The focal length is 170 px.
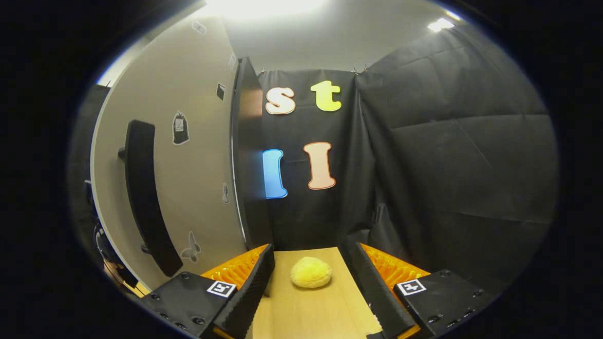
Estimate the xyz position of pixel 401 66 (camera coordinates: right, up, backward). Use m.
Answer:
(0.507, 0.632, -0.580)

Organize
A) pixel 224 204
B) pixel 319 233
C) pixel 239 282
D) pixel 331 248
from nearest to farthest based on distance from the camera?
pixel 239 282, pixel 224 204, pixel 331 248, pixel 319 233

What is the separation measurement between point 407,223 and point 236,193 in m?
0.752

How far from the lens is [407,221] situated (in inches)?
24.90

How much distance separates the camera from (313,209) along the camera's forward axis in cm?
94.9

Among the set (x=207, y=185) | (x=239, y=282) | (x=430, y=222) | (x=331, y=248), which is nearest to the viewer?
(x=239, y=282)

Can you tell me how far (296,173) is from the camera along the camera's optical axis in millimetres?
952

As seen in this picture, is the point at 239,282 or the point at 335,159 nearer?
the point at 239,282

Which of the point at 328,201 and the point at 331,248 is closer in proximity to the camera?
the point at 331,248

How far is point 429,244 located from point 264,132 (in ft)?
3.596

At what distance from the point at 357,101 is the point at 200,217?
114.3 centimetres

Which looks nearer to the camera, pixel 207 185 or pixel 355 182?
pixel 207 185

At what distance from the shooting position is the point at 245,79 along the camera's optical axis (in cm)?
40.5

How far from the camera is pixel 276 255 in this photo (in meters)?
0.771

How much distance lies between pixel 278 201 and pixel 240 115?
0.655m

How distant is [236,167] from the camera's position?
0.382m

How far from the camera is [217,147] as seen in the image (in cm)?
30.5

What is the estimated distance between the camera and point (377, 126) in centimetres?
84.4

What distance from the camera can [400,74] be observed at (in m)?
0.595

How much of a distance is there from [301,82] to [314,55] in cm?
41.5

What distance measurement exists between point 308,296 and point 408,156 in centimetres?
77.1

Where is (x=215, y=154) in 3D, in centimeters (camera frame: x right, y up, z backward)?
(-17.3, 3.7, -29.5)

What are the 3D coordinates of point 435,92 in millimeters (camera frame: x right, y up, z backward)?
(537, 377, -428)
